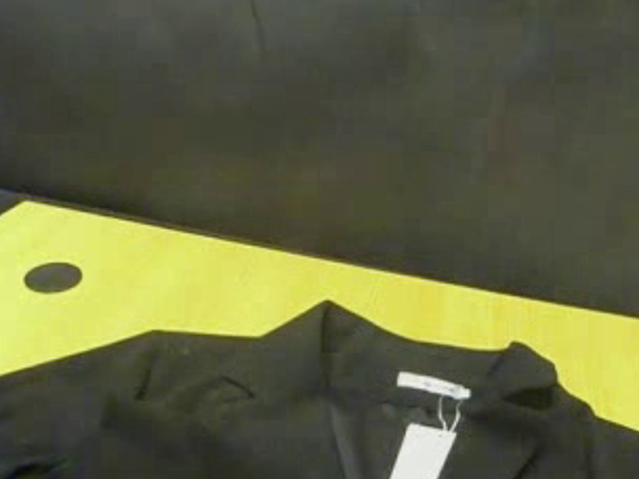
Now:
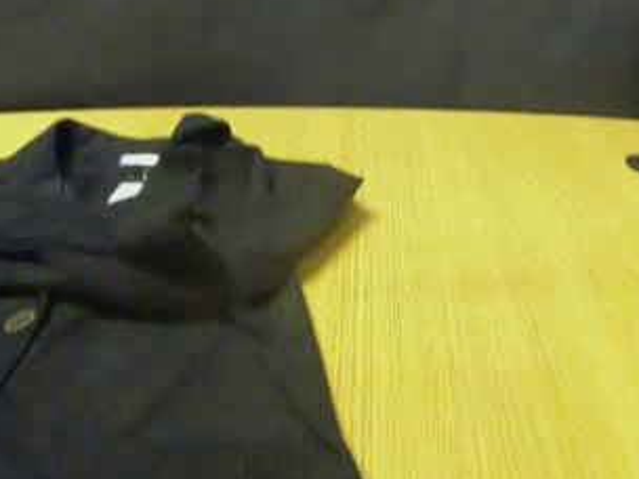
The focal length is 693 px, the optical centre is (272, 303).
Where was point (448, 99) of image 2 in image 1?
out of view
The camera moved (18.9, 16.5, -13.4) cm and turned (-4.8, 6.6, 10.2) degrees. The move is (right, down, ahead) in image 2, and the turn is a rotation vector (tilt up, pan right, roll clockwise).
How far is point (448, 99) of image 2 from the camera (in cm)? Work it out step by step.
In image 1: out of view, so can't triangulate
Depth ~ 80.5 cm
